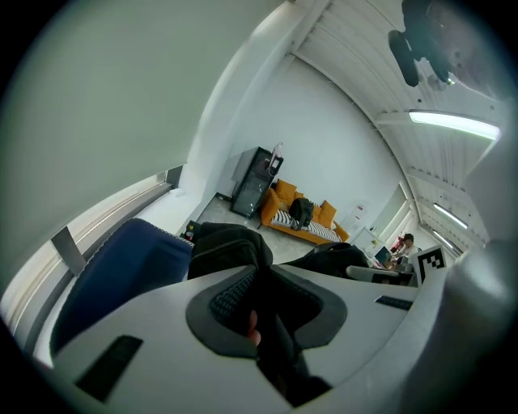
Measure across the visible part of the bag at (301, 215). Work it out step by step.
True span ~ 40.3 cm
Edge pixels: (301, 198), (301, 227)
Span in the image = 227 - 198 = 29 px
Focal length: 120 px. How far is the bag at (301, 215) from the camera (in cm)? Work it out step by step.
Depth = focal length * true span / span in the image = 120 * 40.3 / 29 = 166.8 cm
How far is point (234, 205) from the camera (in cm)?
176.2
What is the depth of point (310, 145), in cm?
173.9
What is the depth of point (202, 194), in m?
0.995
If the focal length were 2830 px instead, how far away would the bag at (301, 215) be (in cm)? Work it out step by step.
Depth = focal length * true span / span in the image = 2830 * 40.3 / 29 = 3932.7 cm
